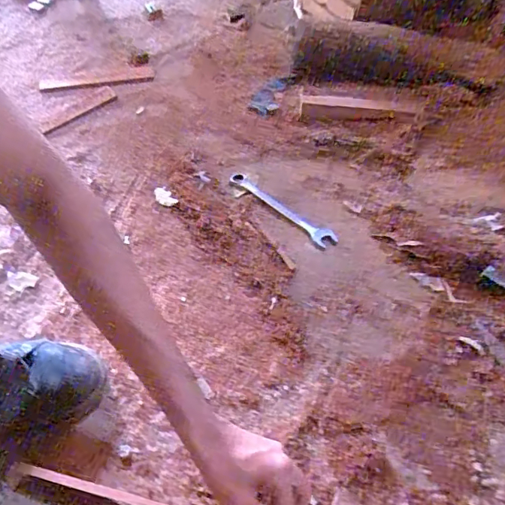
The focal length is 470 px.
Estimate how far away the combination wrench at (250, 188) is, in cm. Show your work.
Edges: (229, 177), (335, 245)
Actual size across the line of sight ~ 19.4 cm
Apparent size = sqrt((335 - 229)**2 + (245 - 177)**2) = 126 px
Distance from the camera = focal length * actual size / apparent size = 470 * 19.4 / 126 = 72.4 cm
